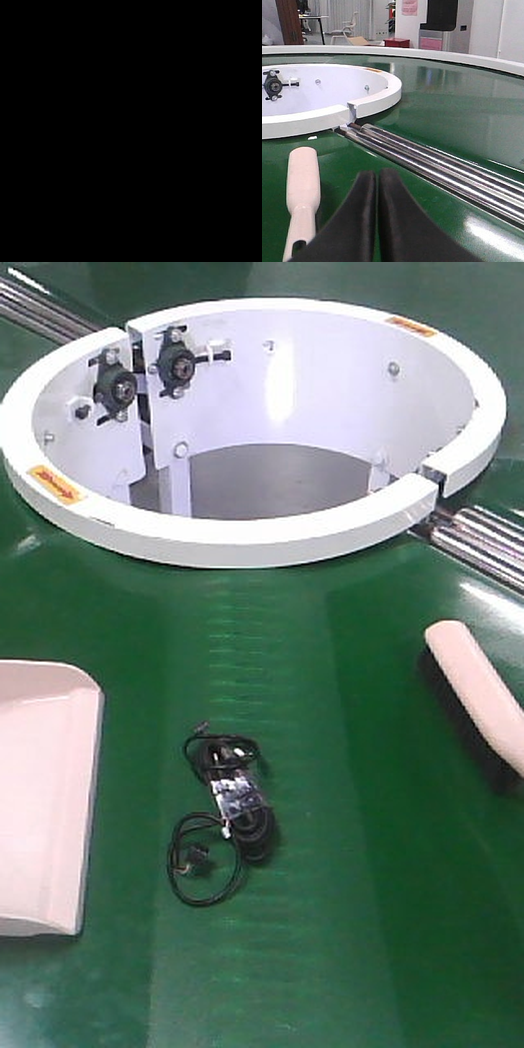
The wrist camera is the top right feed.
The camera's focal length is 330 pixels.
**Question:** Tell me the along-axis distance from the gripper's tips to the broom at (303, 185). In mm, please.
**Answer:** 215 millimetres

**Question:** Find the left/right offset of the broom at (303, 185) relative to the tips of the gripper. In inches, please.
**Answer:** Left by 3.1 inches

